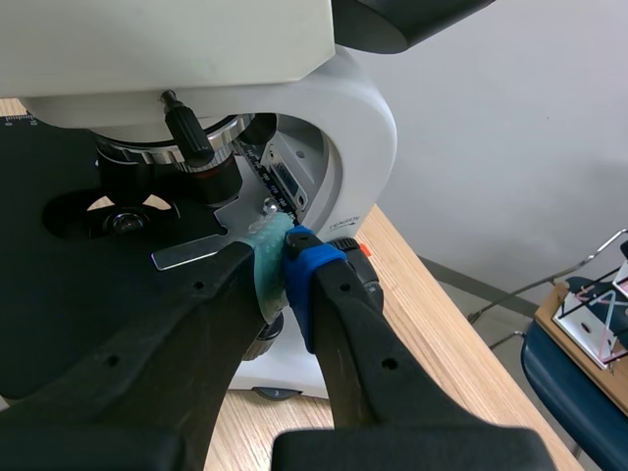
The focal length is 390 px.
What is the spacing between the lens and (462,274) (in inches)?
59.09

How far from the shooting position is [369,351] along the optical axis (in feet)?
0.230

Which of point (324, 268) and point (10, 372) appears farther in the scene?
point (10, 372)

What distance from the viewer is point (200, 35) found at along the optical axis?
0.319 feet

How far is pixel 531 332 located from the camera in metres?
0.951

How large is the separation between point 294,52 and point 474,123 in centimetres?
103.5

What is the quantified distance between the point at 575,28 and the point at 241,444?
1.020m

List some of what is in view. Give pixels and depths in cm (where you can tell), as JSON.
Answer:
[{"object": "round metal-and-black revolving nosepiece", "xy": [147, 149], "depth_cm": 14.0}, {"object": "thin silver stage clip", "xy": [191, 253], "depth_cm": 17.6}, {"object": "black objective lens", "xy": [201, 171]}]

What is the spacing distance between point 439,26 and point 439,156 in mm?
1052

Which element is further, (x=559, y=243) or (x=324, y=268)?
(x=559, y=243)

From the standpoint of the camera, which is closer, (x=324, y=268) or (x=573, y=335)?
(x=324, y=268)

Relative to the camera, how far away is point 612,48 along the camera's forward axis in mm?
848

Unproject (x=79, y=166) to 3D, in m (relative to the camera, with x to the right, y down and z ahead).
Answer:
(-0.117, -0.033, 0.184)

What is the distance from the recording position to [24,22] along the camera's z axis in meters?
0.082

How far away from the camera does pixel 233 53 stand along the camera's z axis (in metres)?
0.104

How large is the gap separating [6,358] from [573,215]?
1.393 metres

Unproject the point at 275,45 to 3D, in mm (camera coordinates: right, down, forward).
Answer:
(-13, -53, 108)

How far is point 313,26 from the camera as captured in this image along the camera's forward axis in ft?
0.354
